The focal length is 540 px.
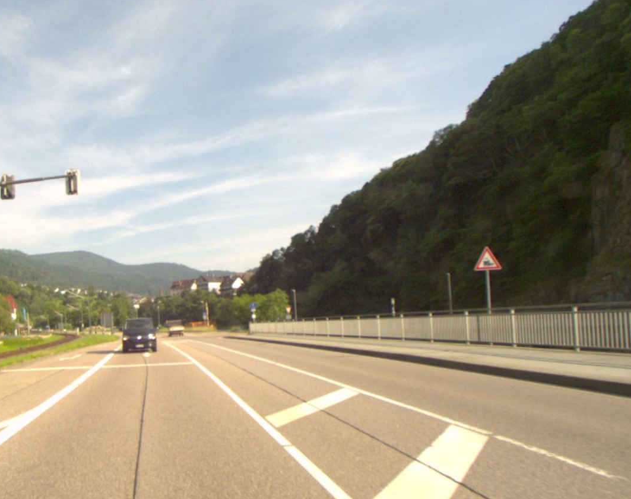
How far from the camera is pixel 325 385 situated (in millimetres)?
12980

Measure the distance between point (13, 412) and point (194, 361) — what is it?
11.8m

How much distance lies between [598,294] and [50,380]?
7842 centimetres

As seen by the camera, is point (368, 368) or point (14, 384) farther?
point (368, 368)

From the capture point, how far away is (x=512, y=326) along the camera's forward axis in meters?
18.2

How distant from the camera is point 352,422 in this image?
8585 millimetres

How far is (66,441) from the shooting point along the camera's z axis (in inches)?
269

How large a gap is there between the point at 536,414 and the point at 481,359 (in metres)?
6.93

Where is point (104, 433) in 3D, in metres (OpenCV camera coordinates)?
(-3.13, 2.74, 7.35)

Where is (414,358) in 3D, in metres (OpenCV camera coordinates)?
(2.67, 3.33, 17.36)

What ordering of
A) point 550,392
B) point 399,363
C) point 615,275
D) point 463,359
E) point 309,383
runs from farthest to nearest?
1. point 615,275
2. point 399,363
3. point 463,359
4. point 309,383
5. point 550,392

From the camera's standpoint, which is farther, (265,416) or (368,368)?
(368,368)

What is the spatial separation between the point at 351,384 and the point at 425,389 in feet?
5.71

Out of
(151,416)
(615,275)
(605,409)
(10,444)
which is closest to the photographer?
(10,444)

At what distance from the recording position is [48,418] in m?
8.58

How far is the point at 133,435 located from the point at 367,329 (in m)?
21.9

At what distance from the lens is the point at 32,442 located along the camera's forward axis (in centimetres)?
666

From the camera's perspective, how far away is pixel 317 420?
28.4 ft

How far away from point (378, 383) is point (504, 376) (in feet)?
8.46

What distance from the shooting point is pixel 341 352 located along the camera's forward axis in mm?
23121

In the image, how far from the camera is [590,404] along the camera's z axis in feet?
33.5

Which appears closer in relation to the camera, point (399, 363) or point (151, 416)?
point (151, 416)

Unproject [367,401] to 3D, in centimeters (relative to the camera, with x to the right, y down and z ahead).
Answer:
(88, 291, 1077)
